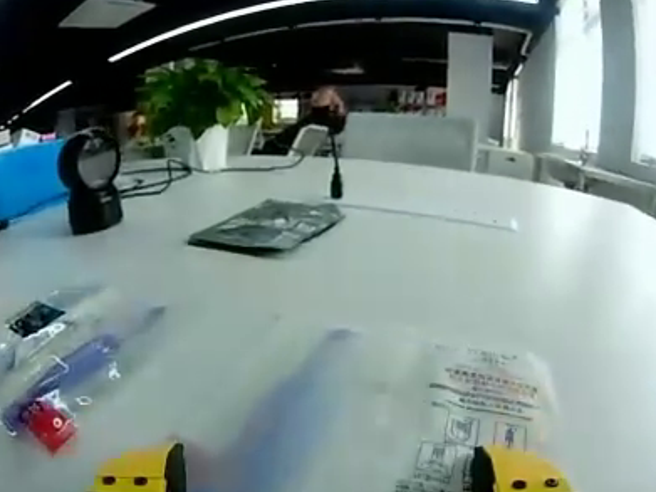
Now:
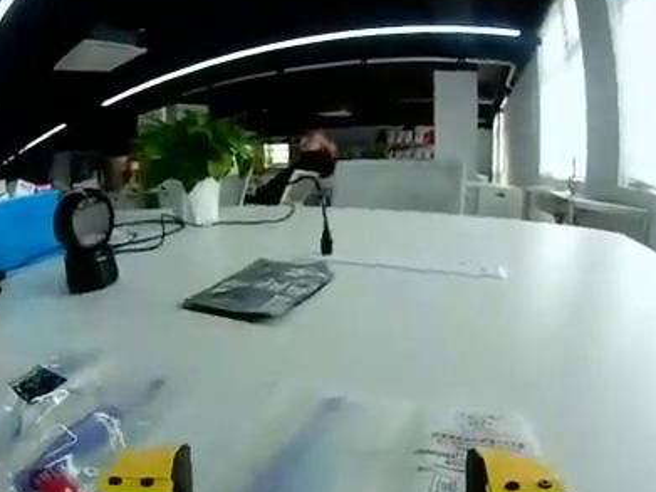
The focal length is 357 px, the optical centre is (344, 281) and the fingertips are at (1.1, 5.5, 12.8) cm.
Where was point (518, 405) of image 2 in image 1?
[530, 347]
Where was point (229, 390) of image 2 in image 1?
[232, 320]
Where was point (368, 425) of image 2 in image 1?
[377, 357]
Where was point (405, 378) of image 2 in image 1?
[415, 313]
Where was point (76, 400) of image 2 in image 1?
[72, 332]
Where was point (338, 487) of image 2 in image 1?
[346, 420]
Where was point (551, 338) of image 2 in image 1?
[559, 291]
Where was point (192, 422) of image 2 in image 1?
[192, 352]
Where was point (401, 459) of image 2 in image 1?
[413, 392]
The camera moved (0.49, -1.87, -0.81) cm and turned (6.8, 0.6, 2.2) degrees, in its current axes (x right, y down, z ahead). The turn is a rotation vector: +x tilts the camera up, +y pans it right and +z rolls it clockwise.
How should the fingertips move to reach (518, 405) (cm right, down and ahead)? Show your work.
Match in image 1: (530, 347)
Lens distortion: too large to triangulate
Estimated depth ≈ 19.1 cm
Right of the camera ≈ 10.7 cm
Down from the camera ≈ 7.6 cm
From the fingertips = (right, down, depth) − fingertips = (10.7, 7.6, 19.1) − (1.1, 5.5, 12.8) = (9.6, 2.1, 6.3) cm
Would closing now pinch that exact spot? no
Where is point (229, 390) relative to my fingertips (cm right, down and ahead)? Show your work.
Match in image 1: (232, 320)
Lens distortion: too large to triangulate
Estimated depth ≈ 21.5 cm
Right of the camera ≈ -7.5 cm
Down from the camera ≈ 7.0 cm
From the fingertips = (right, down, depth) − fingertips = (-7.5, 7.0, 21.5) − (1.1, 5.5, 12.8) = (-8.6, 1.5, 8.7) cm
Would closing now pinch that exact spot? no
